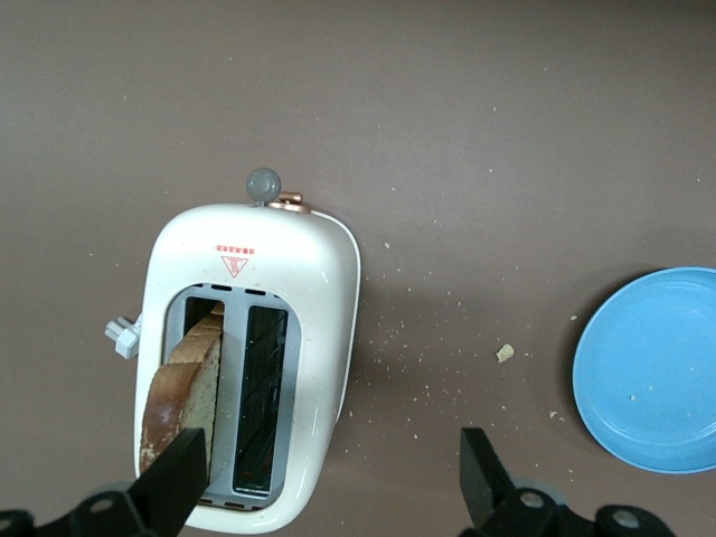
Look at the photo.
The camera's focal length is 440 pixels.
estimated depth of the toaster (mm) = 271
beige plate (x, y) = not in this picture
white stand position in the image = not visible
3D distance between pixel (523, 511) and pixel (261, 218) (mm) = 220
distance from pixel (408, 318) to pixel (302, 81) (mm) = 252
